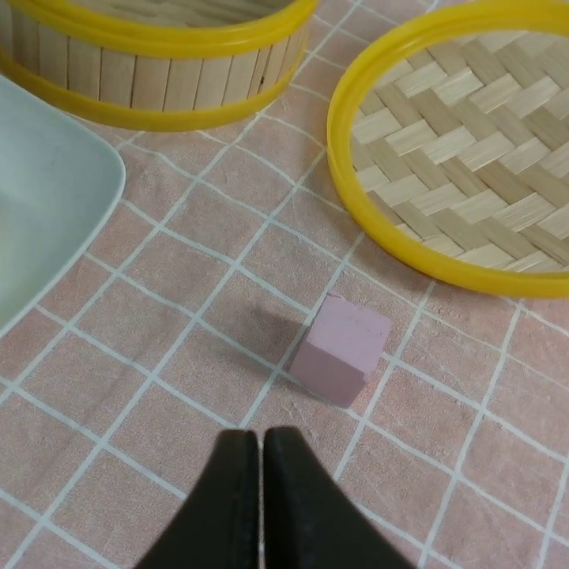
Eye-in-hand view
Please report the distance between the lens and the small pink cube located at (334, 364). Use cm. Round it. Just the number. 33
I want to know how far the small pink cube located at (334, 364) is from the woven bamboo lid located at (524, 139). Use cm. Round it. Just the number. 22
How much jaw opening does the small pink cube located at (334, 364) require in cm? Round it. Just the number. 3
